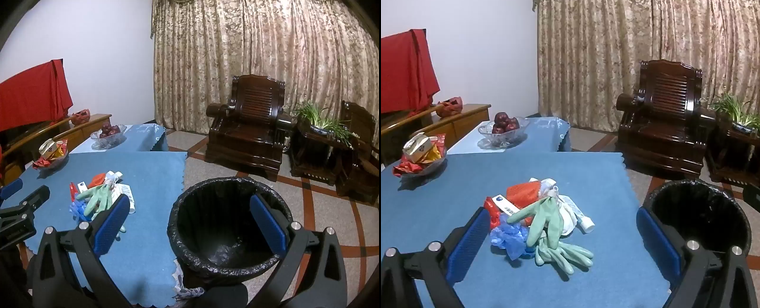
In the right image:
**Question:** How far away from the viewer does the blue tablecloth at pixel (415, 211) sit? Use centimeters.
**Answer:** 41

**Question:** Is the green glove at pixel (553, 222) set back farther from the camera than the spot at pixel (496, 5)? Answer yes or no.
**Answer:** No

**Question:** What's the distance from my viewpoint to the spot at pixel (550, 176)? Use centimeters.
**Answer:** 60

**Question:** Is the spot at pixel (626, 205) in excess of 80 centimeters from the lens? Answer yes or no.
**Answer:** No

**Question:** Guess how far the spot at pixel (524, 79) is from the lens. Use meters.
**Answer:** 2.41

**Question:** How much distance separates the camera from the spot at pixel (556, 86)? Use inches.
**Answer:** 100

